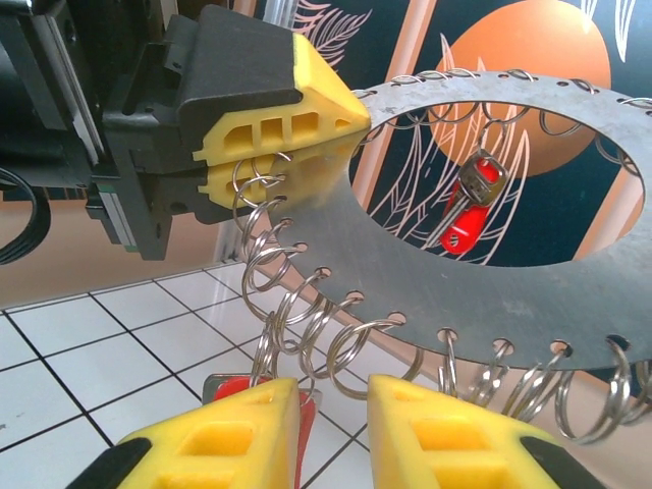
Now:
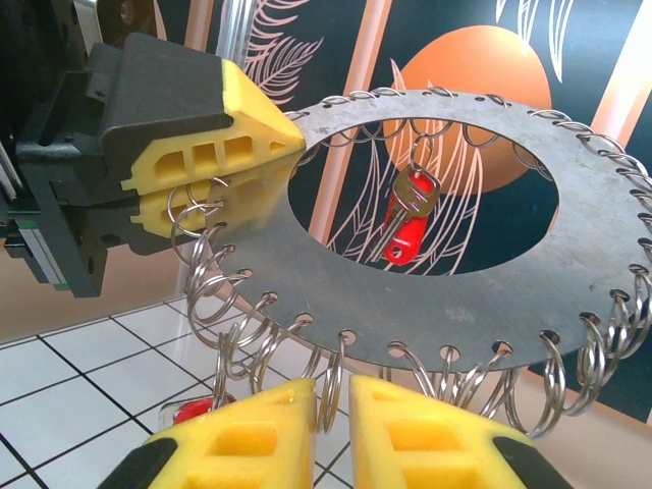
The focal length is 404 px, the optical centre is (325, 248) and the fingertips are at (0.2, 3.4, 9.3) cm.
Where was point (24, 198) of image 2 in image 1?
[106, 163]
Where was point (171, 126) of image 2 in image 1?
[243, 100]
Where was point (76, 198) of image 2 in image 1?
[152, 166]
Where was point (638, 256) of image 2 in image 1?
out of view
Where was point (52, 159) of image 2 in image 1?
[133, 128]
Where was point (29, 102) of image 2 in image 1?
[114, 72]
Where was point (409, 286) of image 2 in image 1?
[466, 275]
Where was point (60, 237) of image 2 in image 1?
[134, 202]
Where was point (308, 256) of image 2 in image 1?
[364, 235]
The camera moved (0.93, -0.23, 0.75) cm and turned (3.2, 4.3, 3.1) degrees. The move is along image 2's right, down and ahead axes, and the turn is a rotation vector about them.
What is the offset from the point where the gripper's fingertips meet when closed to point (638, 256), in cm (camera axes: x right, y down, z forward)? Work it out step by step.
Same point in image 1: out of view, so can't triangulate
Depth ≈ 10.3 cm
Right of the camera = (x − centre x) × depth ÷ focal length = (638 − 325) × 10.3 ÷ 404 = 8.0 cm
Down from the camera = (y − centre y) × depth ÷ focal length = (256 − 248) × 10.3 ÷ 404 = 0.2 cm
Offset = (right, down, depth) − fingertips = (8.0, 0.2, 10.3) − (0.2, 3.4, 9.3) = (7.8, -3.2, 1.0) cm
If I closed now, would that point be between the fingertips? no
